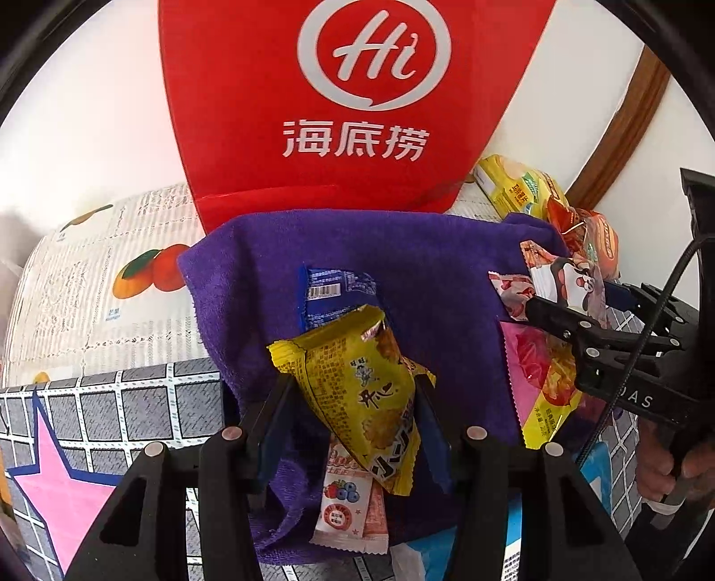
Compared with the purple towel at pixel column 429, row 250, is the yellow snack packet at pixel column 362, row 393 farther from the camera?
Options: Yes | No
No
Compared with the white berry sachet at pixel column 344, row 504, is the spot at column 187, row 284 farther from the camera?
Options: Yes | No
Yes
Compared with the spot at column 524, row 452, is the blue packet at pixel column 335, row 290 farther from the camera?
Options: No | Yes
Yes
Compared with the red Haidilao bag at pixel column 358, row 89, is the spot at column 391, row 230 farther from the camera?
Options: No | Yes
Yes
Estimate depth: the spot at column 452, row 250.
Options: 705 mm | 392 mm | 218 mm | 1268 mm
218 mm
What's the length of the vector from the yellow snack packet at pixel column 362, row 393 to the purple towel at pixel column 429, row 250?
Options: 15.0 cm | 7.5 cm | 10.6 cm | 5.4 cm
15.0 cm
